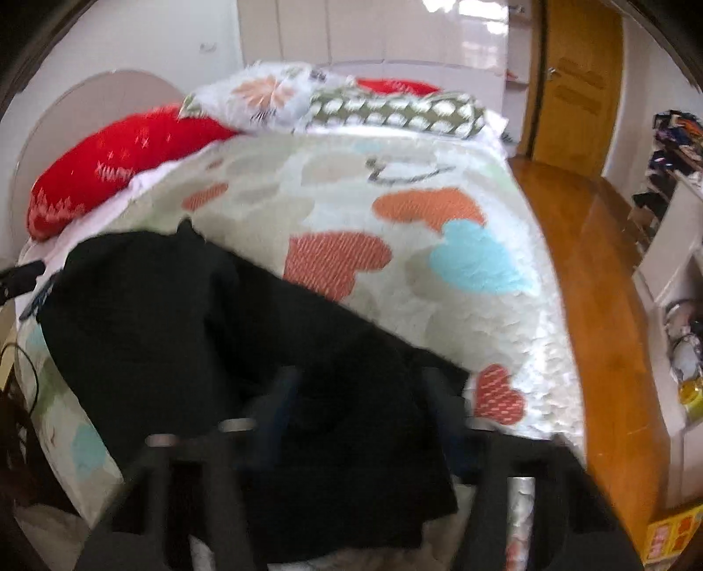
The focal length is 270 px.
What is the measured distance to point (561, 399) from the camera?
0.156m

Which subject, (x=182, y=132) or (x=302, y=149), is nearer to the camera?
(x=302, y=149)

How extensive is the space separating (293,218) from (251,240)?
4.8 cm

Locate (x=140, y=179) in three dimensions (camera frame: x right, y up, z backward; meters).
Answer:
(-0.634, 0.360, -0.536)

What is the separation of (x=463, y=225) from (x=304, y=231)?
15.2cm

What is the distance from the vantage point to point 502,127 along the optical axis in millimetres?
828

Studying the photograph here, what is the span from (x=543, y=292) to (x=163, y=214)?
53.1 centimetres

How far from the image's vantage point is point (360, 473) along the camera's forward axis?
10.7 cm

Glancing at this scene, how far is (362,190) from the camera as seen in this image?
29.5cm

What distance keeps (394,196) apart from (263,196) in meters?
0.169

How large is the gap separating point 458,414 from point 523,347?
0.129 metres

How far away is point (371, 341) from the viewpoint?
0.496ft

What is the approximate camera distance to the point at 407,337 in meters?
0.174

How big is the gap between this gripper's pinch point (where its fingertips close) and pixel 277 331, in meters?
0.062

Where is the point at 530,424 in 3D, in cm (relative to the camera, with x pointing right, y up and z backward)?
(11.3, -7.9, -13.8)

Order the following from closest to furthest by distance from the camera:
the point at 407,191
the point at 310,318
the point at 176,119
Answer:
the point at 310,318
the point at 407,191
the point at 176,119

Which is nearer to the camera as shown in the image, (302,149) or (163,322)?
(163,322)

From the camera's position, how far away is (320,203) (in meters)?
0.280

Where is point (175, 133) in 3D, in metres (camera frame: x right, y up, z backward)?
(-0.540, 0.503, -0.545)

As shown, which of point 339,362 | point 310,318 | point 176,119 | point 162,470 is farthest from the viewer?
point 176,119

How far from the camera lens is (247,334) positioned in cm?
16.2

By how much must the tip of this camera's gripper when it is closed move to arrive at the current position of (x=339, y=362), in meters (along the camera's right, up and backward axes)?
(-0.011, 0.004, -0.015)

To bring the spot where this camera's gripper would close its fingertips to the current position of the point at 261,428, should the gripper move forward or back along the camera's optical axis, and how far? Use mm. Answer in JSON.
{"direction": "back", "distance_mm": 58}

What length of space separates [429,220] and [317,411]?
0.642ft

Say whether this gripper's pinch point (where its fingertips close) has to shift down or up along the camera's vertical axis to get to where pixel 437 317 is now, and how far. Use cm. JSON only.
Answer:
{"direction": "up", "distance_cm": 2.6}

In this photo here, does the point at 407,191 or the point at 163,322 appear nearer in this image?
the point at 163,322

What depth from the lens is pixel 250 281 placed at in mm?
189
